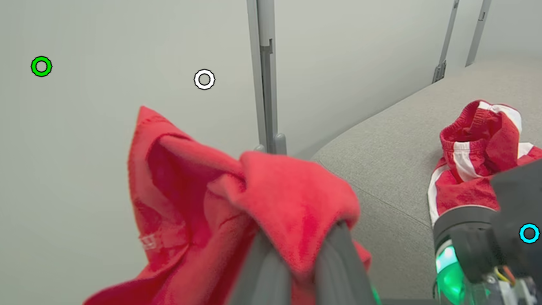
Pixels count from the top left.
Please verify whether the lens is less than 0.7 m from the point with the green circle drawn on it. yes
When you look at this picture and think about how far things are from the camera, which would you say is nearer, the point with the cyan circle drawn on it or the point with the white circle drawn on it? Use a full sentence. The point with the cyan circle drawn on it and the point with the white circle drawn on it differ in depth, and the closer of them is the point with the cyan circle drawn on it.
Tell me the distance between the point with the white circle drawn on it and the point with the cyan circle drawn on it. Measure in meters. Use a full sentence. The point with the white circle drawn on it and the point with the cyan circle drawn on it are 0.651 m apart.
